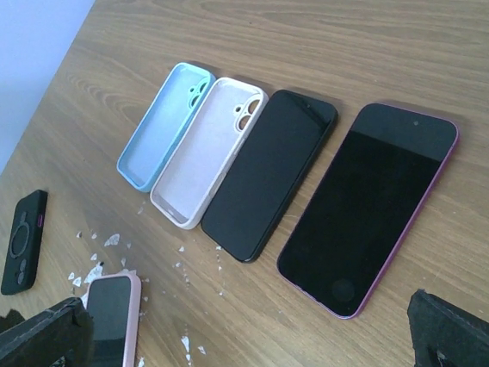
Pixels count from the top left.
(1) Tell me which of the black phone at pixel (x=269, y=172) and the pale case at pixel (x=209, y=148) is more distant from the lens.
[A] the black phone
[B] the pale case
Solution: B
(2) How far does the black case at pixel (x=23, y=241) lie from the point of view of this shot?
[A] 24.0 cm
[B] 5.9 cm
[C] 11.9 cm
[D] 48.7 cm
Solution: D
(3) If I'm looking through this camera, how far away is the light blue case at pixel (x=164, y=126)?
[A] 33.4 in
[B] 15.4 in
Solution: B
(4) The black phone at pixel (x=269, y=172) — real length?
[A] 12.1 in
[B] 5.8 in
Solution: B
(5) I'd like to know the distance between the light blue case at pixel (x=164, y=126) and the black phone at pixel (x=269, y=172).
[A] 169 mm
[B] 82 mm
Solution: A
